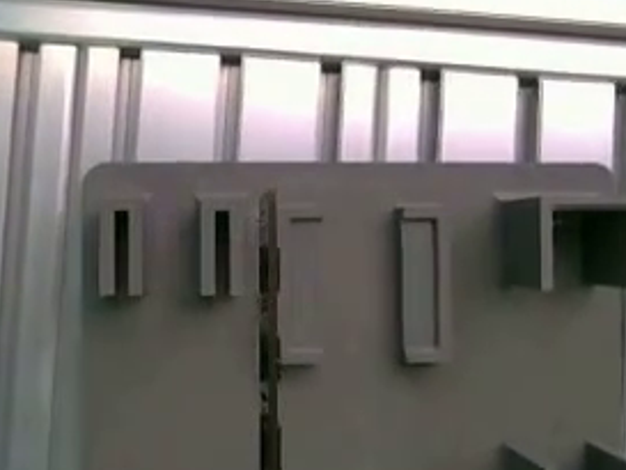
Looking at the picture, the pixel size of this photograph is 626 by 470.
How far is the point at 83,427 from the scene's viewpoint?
338 millimetres

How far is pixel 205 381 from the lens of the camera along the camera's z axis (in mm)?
344

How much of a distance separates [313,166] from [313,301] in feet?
0.17

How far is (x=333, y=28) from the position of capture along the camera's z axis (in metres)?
0.36

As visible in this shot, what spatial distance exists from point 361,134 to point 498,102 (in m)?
0.06

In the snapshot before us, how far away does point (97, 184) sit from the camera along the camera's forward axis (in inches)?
13.31

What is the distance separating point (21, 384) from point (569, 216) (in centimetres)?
21.9

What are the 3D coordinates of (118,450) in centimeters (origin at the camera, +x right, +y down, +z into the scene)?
(-7.3, 8.1, 34.0)

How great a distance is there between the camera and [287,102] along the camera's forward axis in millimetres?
356

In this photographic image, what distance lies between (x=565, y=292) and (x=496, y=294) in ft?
0.09

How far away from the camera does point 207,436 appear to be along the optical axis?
0.34 meters

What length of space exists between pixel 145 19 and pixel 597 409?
0.23 m

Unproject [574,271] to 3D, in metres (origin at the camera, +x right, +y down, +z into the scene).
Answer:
(0.100, 0.014, 0.365)

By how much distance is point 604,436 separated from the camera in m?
0.36

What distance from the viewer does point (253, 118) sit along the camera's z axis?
353mm

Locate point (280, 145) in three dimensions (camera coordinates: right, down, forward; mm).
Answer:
(-13, -35, 354)

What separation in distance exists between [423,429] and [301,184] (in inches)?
4.09

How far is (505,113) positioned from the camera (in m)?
0.37

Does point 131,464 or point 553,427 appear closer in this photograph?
point 131,464
